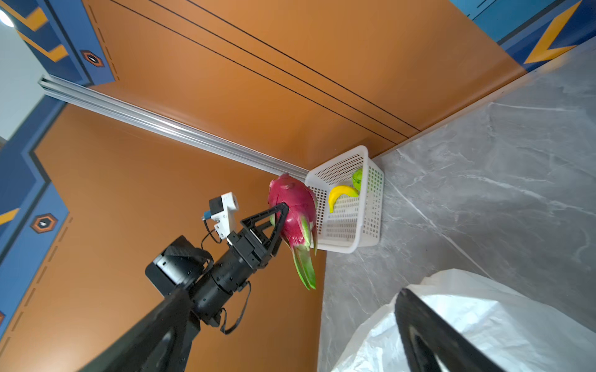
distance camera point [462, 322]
The depth is 22.0 cm.
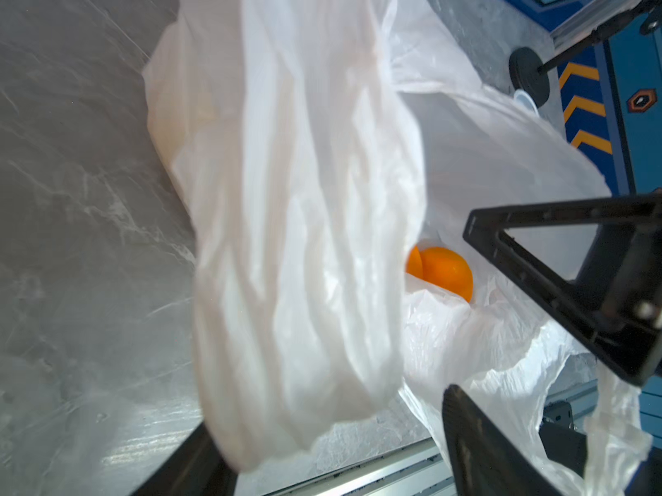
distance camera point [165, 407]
The depth is 23.3 cm.
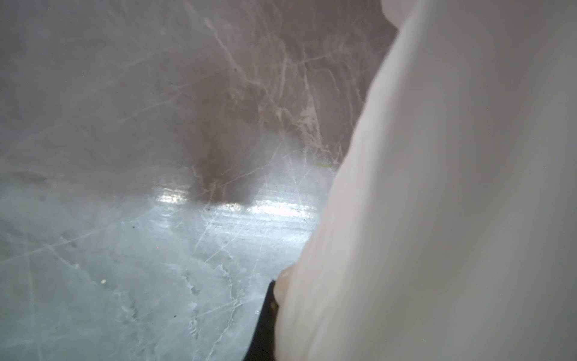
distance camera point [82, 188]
The depth is 10.3 cm.
